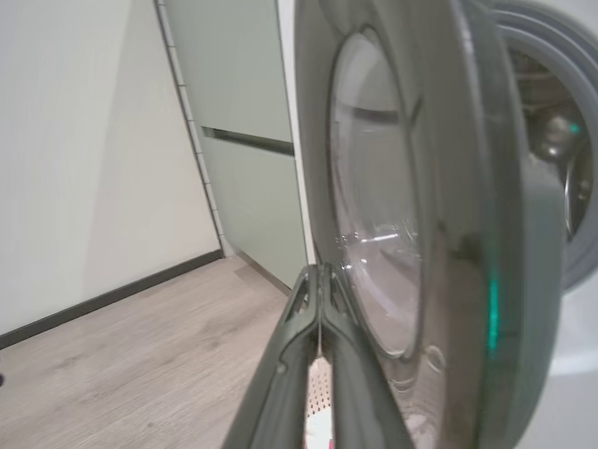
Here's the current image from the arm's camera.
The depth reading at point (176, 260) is 121.4 cm.
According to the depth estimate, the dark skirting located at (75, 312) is 104.4 cm from the camera.
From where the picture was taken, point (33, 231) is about 93.5 cm away.
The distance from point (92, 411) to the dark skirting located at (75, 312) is 46.8 cm.
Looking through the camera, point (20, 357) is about 88.3 cm away.
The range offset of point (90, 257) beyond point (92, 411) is 34.9 cm.
